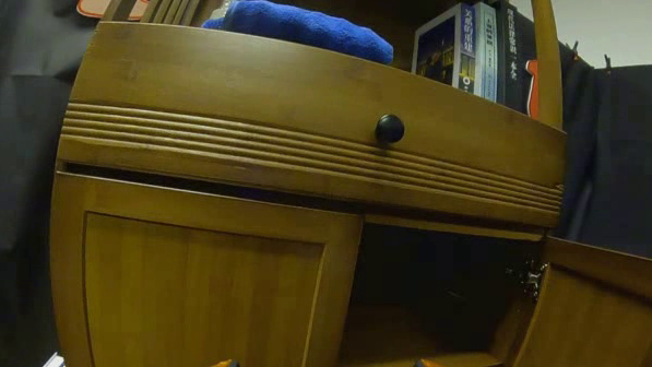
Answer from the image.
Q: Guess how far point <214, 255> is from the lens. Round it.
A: 27 centimeters.
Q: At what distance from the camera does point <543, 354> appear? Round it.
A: 31 centimeters.
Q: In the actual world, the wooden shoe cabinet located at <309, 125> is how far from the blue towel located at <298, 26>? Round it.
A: 12 centimeters.
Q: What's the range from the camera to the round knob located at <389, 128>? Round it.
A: 29 centimeters.
